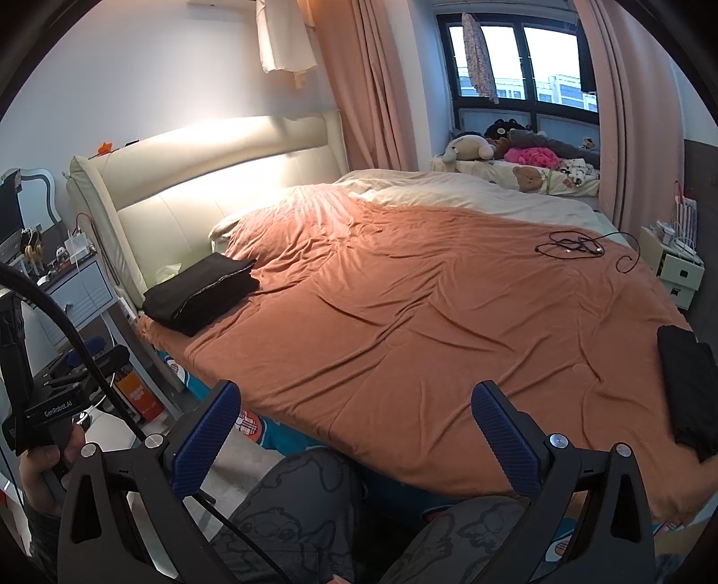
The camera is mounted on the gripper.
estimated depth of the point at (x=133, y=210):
94.9 cm.
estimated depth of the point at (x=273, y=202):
130.6 cm.
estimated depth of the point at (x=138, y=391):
108.0 cm.
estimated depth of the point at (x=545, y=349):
45.6 cm.
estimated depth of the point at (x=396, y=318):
63.4 cm.
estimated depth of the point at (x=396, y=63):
139.7 cm.
